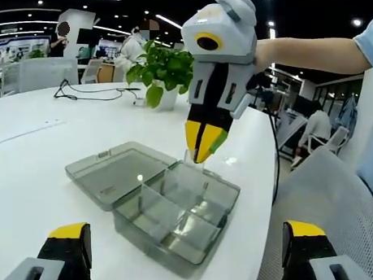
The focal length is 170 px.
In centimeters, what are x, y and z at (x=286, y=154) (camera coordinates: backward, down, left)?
(-270.3, 23.4, -180.0)

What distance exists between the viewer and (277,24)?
300.2 centimetres

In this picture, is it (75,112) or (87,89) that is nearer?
(75,112)

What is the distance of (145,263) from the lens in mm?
151

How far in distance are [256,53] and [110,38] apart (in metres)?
5.699

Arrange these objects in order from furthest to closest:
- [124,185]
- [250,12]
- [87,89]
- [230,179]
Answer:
[87,89]
[230,179]
[124,185]
[250,12]

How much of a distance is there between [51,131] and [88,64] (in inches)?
100.05

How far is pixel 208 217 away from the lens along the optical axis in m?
0.241

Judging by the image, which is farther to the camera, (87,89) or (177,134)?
(87,89)

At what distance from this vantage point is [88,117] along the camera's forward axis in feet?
1.573

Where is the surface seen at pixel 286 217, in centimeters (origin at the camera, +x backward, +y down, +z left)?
(-25.9, 14.4, -19.0)

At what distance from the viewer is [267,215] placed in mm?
271

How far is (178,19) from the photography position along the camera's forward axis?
162.28 inches

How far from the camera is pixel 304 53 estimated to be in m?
0.208

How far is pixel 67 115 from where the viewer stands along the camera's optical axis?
45.1 centimetres

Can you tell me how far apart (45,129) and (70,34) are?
5109mm

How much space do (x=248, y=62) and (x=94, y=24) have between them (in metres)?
5.910

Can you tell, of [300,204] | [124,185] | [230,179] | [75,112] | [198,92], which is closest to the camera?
[198,92]

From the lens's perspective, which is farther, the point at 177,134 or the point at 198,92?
the point at 177,134

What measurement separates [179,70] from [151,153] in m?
0.431

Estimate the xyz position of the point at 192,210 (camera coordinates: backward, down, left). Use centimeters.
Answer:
(-24.8, 10.8, -0.9)

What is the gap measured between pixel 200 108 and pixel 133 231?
15.5cm

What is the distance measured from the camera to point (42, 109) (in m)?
0.454
